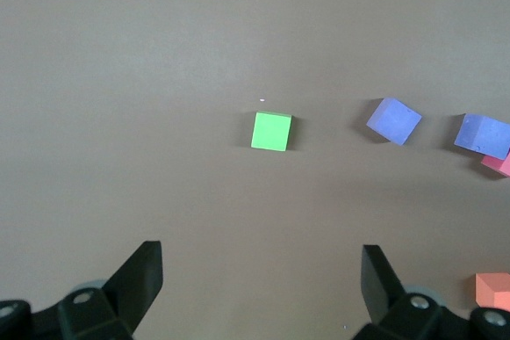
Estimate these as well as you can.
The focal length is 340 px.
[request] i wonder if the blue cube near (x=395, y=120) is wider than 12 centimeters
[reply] nope
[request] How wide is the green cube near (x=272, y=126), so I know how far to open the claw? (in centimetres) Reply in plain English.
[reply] It's about 6.0 centimeters across.
